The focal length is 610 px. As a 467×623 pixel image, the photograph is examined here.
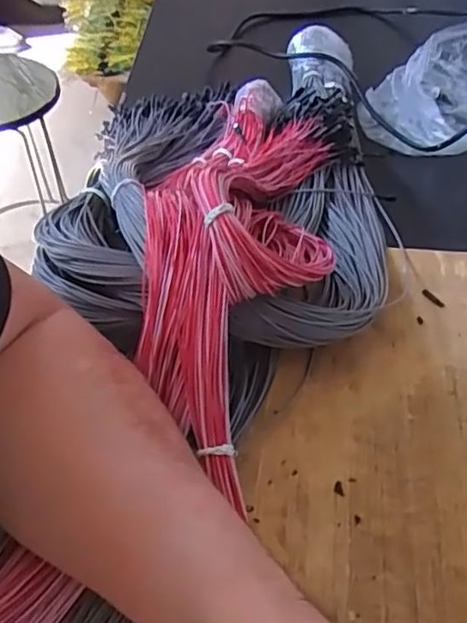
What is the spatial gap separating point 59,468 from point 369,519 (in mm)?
185

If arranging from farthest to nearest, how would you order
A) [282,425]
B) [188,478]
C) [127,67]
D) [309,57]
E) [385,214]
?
[127,67]
[309,57]
[385,214]
[282,425]
[188,478]

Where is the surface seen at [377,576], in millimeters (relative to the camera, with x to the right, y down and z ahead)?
(82, 151, 348)

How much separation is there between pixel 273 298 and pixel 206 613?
19.8 cm

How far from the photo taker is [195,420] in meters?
0.375

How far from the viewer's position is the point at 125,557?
282mm

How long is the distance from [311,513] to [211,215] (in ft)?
0.626

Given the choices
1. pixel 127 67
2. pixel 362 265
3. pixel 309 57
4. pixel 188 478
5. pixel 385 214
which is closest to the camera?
pixel 188 478

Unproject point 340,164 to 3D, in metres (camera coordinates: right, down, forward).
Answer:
(0.106, -0.146, 0.598)

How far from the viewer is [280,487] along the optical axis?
386 millimetres

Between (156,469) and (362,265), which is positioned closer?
(156,469)

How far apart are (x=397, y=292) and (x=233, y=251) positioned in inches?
6.59

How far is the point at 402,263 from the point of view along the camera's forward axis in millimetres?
509

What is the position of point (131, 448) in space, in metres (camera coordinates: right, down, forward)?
(-0.050, 0.068, 0.308)

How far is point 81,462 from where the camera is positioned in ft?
1.004

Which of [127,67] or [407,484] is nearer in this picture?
[407,484]

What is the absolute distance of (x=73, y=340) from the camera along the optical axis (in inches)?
14.20

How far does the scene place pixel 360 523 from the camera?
14.52 inches

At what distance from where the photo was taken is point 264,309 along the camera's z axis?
40.0cm

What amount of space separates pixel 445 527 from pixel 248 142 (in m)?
0.389

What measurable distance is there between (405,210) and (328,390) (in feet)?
1.280

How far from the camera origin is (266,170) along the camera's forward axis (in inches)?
22.03

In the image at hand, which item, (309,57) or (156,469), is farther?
(309,57)
